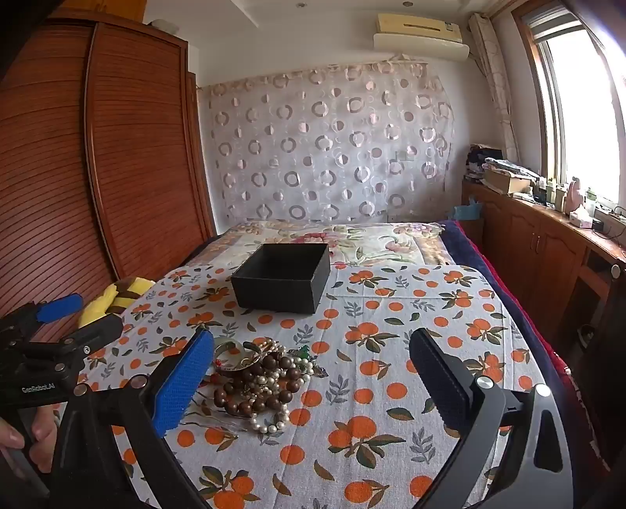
How far is pixel (410,90) from me, looking through this camera? I need it in meters. Leave out the unit.
1.57
So how far away from us is pixel (417,107) in this picture? I need it in meters. Leave out the unit.
1.64
Quick one: depth of pixel (274,133)? I need it in meters. Leave out the unit.
1.96
Depth comparison between pixel (143,313) and pixel (145,154): which is farther?
pixel (145,154)
What's the z-distance of pixel (223,94) from the camera? I need it in meters. Leave out the unit.
1.81
Give me the depth of pixel (322,464). I need it in meters. Leave out the unit.
0.15
Estimate the real-world distance between pixel (223,94) and pixel (417,107). I need it in meters. Leave out the unit.
1.82
If I drew a straight line from pixel (274,133) to pixel (410,90), how long would it be? I need it in meters. Leave out the unit.
1.31
